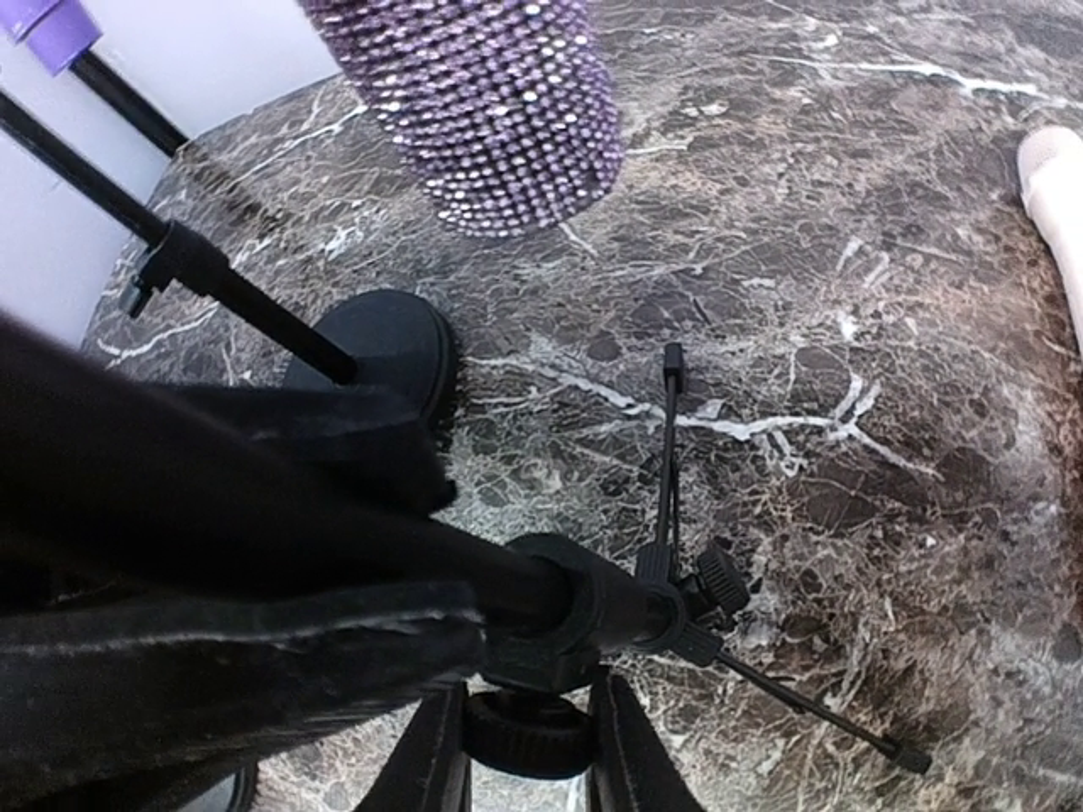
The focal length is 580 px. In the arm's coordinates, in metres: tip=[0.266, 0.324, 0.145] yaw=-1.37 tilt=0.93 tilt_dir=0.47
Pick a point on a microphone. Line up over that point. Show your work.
Microphone: at (491, 93)
Where the gripper would land: (528, 700)
Error right in the image ≈ 0.017 m (measured in the arm's xy plane; from this camera angle, the point appears left of the landing spot)
Error up in the image ≈ 0.071 m
Image right, in the arm's axes = (cos(yaw), sin(yaw)) = (cos(-1.37), sin(-1.37)) = (0.199, -0.980)
Image up, in the arm's axes = (-sin(yaw), cos(yaw)) = (0.980, 0.199)
Move = error right × image right + error up × image up = 0.017 × (0.199, -0.980) + 0.071 × (0.980, 0.199) = (0.073, -0.003) m
Target = tip + move = (0.266, 0.324) + (0.073, -0.003) = (0.339, 0.321) m
Length of the move = √(0.073² + (-0.003)²) = 0.073 m
Already lined up (within 0.02 m)? 0.073 ≥ 0.02, so no
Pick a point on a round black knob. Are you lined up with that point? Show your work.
Round black knob: at (535, 736)
Where the gripper would land: (528, 700)
Error right in the image ≈ 0.007 m
Error up in the image ≈ -0.005 m
Image right, in the arm's axes = (cos(yaw), sin(yaw)) = (cos(-1.37), sin(-1.37)) = (0.199, -0.980)
Image up, in the arm's axes = (-sin(yaw), cos(yaw)) = (0.980, 0.199)
Move = error right × image right + error up × image up = 0.007 × (0.199, -0.980) + (-0.005) × (0.980, 0.199) = (-0.004, -0.008) m
Target = tip + move = (0.266, 0.324) + (-0.004, -0.008) = (0.262, 0.316) m
Length of the move = √((-0.004)² + (-0.008)²) = 0.009 m
Lined up (within 0.02 m)? 0.009 < 0.02, so yes
